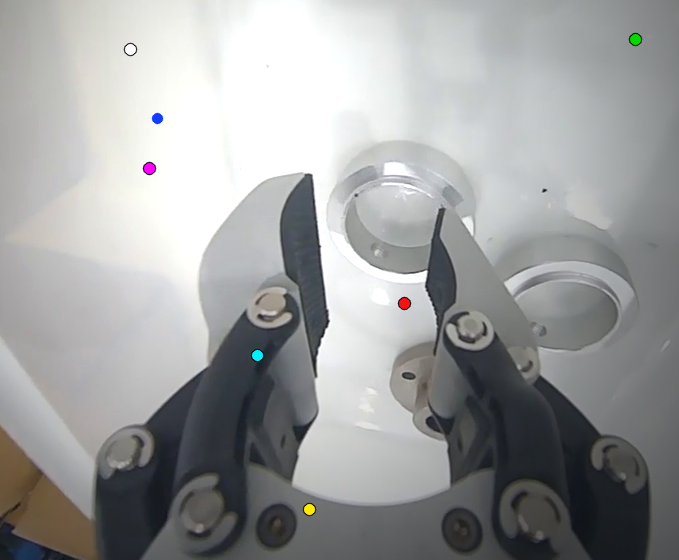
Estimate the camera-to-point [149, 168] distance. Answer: 17.5 cm
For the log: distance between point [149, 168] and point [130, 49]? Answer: 4.7 cm
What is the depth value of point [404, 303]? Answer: 18.8 cm
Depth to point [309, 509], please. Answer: 6.6 cm
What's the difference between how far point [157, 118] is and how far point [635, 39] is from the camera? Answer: 5.7 cm
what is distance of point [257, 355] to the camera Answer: 8.5 cm
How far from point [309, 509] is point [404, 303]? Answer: 12.8 cm
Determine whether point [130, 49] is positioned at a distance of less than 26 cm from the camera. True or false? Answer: true
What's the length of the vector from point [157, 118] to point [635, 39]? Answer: 15.6 cm
